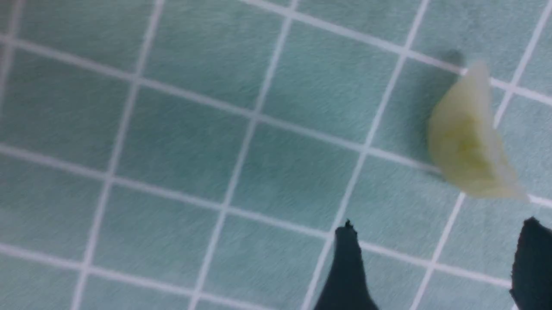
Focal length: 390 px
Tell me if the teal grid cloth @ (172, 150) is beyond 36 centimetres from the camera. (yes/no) no
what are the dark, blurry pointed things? the gripper's fingertips
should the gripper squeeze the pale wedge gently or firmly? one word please gently
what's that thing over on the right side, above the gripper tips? it's a pale, yellowish-white wedge-shaped piece, maybe a bit of food.
